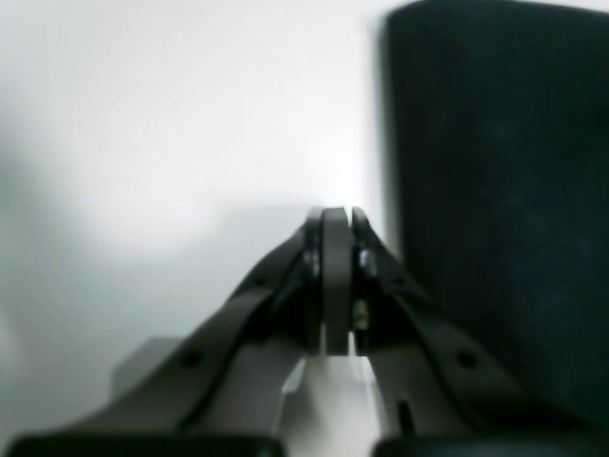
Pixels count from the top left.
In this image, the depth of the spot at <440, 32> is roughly 0.140 metres.
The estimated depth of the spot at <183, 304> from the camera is 0.127 metres.
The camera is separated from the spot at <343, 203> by 0.129 metres.
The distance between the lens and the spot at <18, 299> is 0.130 metres.
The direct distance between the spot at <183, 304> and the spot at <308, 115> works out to 0.084 metres.
